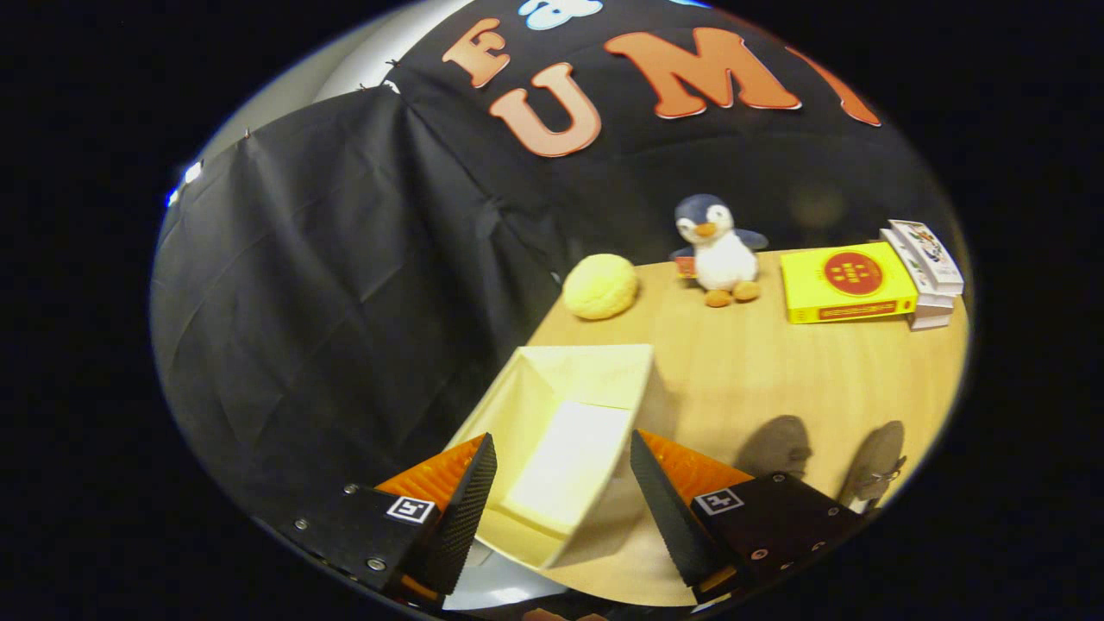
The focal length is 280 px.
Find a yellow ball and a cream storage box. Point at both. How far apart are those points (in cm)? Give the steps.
Yellow ball: at (600, 286), depth ≈ 55.9 cm
Cream storage box: at (569, 431), depth ≈ 40.7 cm
Offset across the image ≈ 28.3 cm
Depth offset = 55.9 - 40.7 = 15.2 cm
Total distance = √(offset across the image² + depth offset²) = √(28.3² + 15.2²) = 32.1 cm
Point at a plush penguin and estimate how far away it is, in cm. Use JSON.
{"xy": [720, 250], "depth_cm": 42.4}
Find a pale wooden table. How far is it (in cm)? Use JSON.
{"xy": [776, 379], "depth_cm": 30.5}
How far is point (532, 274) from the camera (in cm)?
104.4
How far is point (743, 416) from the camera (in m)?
0.300
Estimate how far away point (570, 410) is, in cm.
43.5
